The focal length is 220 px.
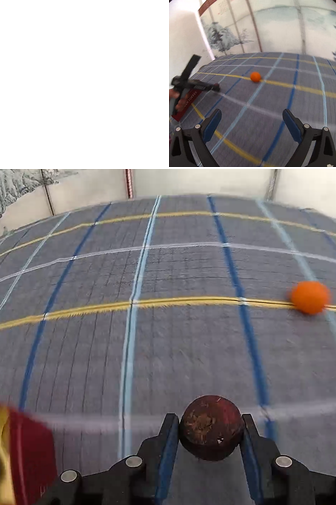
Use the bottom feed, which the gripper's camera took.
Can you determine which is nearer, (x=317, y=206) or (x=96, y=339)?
(x=96, y=339)

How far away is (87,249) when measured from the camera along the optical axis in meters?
0.283

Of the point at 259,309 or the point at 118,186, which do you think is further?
the point at 118,186

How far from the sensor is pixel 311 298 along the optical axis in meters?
0.170

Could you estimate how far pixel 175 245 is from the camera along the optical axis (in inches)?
10.43

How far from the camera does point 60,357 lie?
0.182 m

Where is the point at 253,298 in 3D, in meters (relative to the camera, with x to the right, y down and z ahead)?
(0.083, -0.039, 0.202)

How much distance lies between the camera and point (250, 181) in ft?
1.917

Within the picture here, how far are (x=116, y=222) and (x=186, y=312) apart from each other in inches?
9.38

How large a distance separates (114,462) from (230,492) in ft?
0.262

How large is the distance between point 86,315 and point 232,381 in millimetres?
149

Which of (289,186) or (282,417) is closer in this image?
(282,417)

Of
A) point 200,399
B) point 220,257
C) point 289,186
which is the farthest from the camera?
point 289,186

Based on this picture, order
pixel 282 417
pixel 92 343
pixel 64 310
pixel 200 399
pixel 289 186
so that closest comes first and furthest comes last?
1. pixel 200 399
2. pixel 282 417
3. pixel 92 343
4. pixel 64 310
5. pixel 289 186

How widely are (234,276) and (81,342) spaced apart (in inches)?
6.55

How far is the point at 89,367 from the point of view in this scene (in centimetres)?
17.3

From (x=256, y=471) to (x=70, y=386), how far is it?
15.1 centimetres

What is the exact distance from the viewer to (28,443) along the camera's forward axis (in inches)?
4.39

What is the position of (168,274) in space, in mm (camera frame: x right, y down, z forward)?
(-1, -68, 230)

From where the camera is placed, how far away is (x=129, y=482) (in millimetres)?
60

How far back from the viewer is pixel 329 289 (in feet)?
0.689

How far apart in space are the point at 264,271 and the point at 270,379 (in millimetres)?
137

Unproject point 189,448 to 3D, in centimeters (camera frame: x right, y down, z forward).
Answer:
(0.9, 5.7, 10.1)
